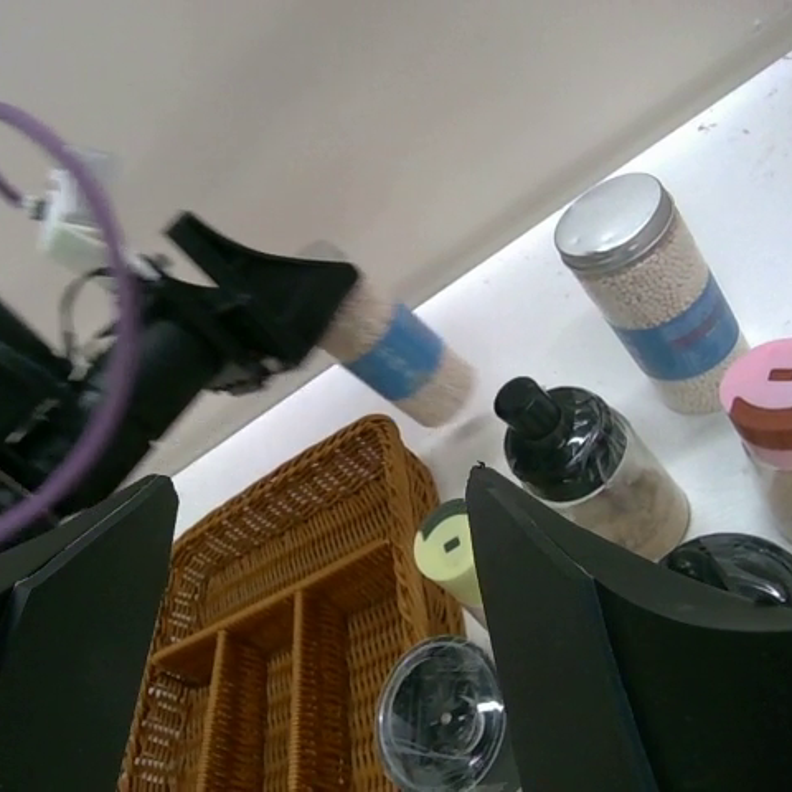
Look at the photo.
How far ahead of your fingertips is the silver cap near (614,223), counting only the way the gripper faces?
=> Approximately 196 millimetres.
What about the wicker tray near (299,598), within 500 millimetres of the jaw tips? Reply YES or NO.
=> YES
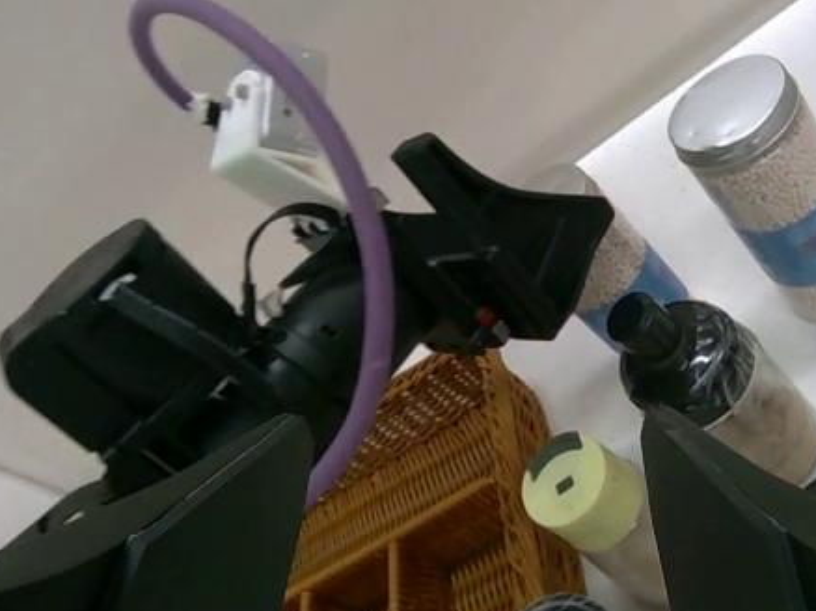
How far ahead of your fingertips is the wicker tray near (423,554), counting only the way the gripper faces?
=> Approximately 114 millimetres.
What about the silver cap near (738,110), within 550 millimetres of the jaw tips? Reply YES or NO.
=> YES
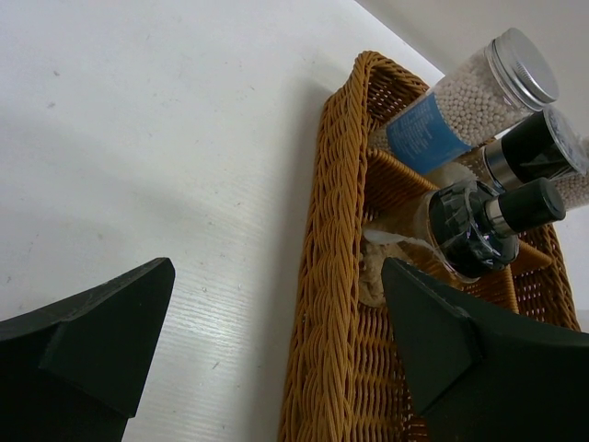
How far ahead of your fingertips is the silver cap near (522,68), counting only the way the gripper faces?
=> Approximately 136 millimetres.
What about the wicker tray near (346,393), within 45 millimetres of the jaw tips? Reply YES or NO.
=> NO
